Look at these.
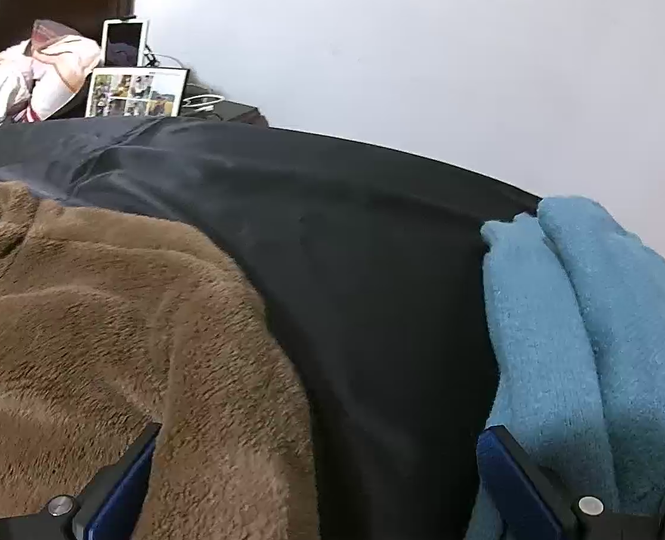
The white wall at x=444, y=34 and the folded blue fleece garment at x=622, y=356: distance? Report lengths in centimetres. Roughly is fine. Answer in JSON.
{"result_cm": 70}
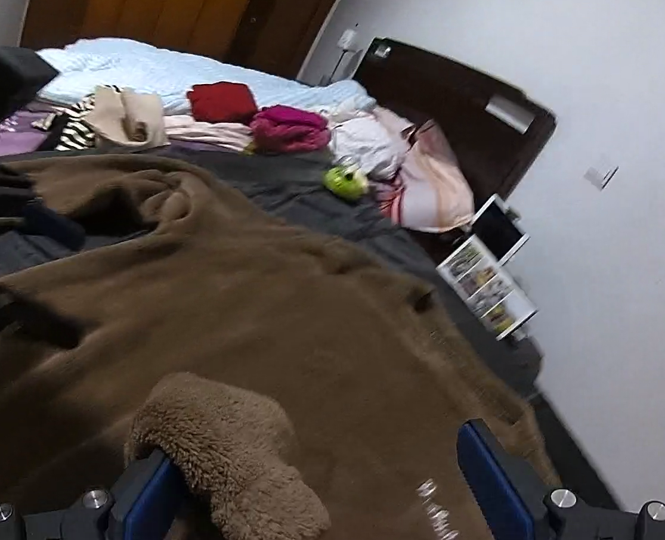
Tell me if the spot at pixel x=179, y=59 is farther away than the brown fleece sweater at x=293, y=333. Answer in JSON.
{"result": true}
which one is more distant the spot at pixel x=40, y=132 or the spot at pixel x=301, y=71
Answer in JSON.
{"result": "spot at pixel x=301, y=71"}
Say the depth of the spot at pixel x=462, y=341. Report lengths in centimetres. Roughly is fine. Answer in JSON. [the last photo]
{"result_cm": 41}
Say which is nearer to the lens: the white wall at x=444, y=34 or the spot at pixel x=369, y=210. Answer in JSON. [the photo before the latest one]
{"result": "spot at pixel x=369, y=210"}
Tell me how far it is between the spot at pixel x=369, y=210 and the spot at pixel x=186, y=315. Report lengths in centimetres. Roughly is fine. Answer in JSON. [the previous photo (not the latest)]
{"result_cm": 14}
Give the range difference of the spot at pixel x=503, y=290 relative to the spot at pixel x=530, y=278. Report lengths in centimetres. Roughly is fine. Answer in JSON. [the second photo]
{"result_cm": -20}
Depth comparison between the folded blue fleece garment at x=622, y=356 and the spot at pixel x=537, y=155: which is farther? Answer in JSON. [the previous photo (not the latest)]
{"result": "spot at pixel x=537, y=155"}
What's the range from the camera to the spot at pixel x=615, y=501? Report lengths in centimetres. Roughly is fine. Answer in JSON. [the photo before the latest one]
{"result_cm": 7}
